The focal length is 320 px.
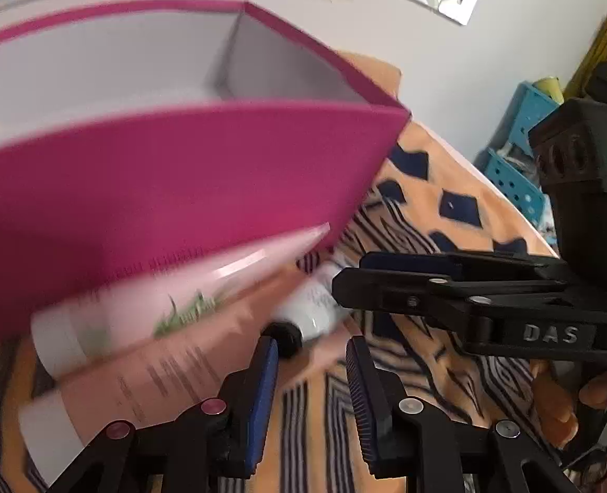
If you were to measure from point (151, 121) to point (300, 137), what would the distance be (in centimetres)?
5.8

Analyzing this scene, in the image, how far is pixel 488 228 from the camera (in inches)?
11.57

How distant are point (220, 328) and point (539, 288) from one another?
5.49 inches

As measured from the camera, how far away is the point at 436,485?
47mm

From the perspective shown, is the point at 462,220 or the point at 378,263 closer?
the point at 378,263

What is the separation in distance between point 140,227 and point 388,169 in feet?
0.800

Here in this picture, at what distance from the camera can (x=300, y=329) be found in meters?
0.137

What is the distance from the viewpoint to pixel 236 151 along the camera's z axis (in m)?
0.112

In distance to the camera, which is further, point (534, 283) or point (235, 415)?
point (534, 283)

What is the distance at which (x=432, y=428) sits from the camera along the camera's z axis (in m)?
0.064

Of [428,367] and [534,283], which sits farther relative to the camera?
[428,367]

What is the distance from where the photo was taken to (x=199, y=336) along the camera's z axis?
127mm

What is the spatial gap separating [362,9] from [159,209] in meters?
0.398

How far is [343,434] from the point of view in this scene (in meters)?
0.134

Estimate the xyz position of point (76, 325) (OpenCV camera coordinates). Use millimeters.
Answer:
(-92, 30, 104)

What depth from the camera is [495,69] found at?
0.519 meters

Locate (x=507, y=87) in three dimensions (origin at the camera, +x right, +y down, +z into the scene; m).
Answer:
(0.477, -0.386, 0.582)

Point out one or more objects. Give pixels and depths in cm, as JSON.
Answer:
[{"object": "pink box", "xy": [129, 204], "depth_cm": 10.3}, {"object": "peach tube", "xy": [166, 366], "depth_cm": 11.1}, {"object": "pale pink tube", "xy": [156, 309], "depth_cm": 12.0}, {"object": "patterned cloth", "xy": [422, 209], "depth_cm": 27.7}]
